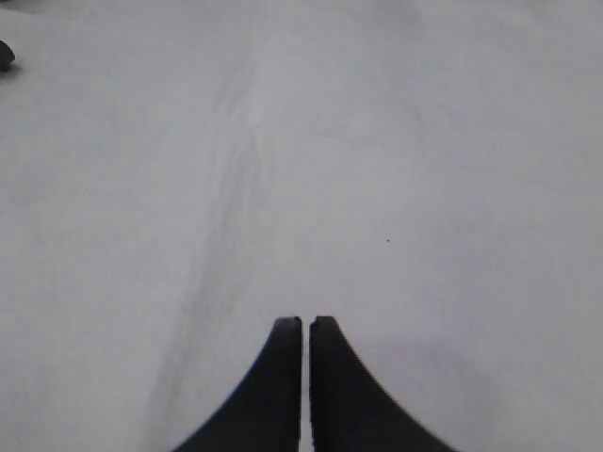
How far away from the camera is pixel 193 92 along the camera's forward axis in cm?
31.3

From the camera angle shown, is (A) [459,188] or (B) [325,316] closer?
(B) [325,316]

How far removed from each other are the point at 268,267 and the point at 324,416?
16.2cm

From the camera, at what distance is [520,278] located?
10.86 inches

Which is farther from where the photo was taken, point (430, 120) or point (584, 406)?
point (430, 120)

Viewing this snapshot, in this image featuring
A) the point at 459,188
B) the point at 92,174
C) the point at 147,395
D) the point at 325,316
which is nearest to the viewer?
the point at 325,316

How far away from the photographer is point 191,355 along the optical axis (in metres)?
0.212

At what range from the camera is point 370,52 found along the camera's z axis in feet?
1.251

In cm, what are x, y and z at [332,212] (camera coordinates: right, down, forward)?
(1.6, 0.4, 27.6)

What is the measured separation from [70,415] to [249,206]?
0.431 ft

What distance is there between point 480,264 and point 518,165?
101mm

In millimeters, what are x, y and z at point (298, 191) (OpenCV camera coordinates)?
(-5, -8, 280)

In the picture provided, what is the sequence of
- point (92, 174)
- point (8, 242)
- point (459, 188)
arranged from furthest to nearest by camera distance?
point (459, 188), point (92, 174), point (8, 242)

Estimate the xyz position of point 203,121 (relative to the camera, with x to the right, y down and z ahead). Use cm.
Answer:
(-6.7, -5.4, 29.9)

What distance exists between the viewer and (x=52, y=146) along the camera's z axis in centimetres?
26.5

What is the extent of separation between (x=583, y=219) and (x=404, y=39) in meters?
0.205

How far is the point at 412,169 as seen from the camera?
0.311 metres

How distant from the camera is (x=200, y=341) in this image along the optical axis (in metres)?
0.216

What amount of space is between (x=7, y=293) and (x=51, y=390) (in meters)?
0.052

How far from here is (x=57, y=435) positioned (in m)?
0.184

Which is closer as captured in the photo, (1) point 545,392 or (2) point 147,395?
(2) point 147,395

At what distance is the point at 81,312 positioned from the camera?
213mm

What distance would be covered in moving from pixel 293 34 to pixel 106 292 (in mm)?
252
